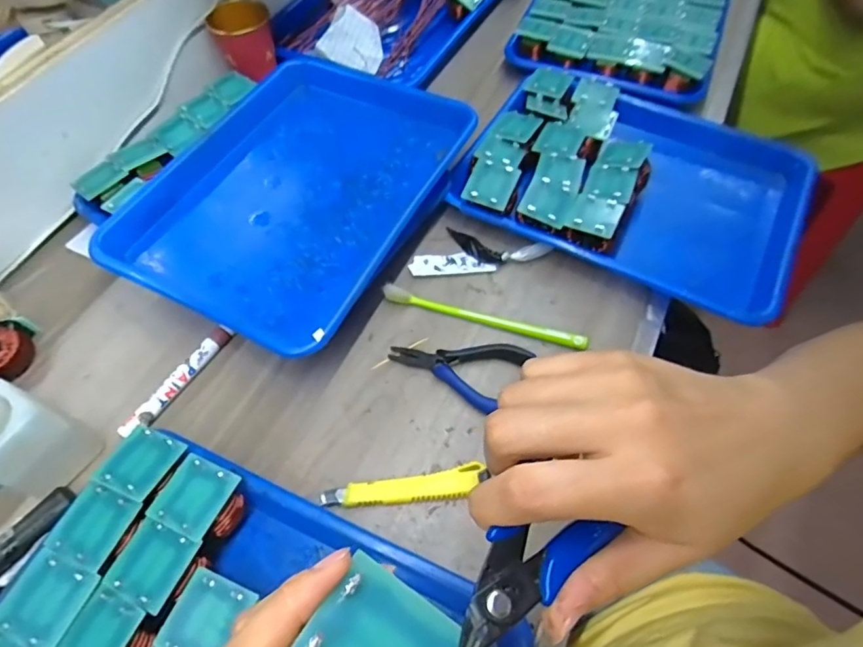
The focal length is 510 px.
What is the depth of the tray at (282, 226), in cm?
51.7
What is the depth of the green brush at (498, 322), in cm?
46.8
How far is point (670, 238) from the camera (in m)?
0.50
